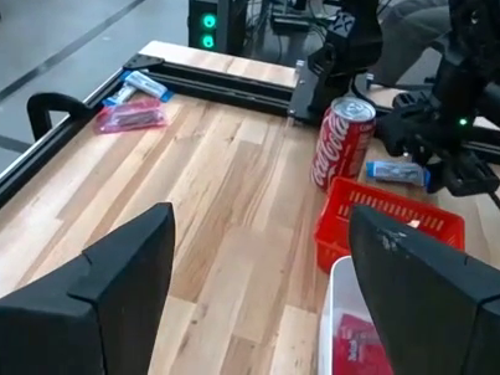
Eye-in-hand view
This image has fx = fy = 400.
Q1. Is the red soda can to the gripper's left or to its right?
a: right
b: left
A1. a

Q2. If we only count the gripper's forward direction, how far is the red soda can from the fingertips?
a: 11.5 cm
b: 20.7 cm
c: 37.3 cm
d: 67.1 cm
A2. c

